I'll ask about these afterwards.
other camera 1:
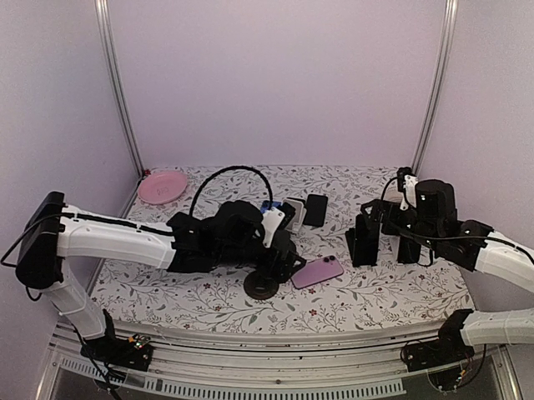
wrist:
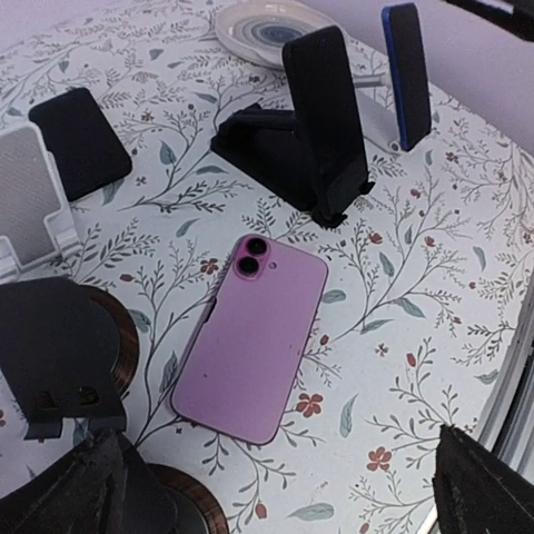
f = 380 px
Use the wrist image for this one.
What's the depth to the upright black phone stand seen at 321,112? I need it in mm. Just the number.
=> 256
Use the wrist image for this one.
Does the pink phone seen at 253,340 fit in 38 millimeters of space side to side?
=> no
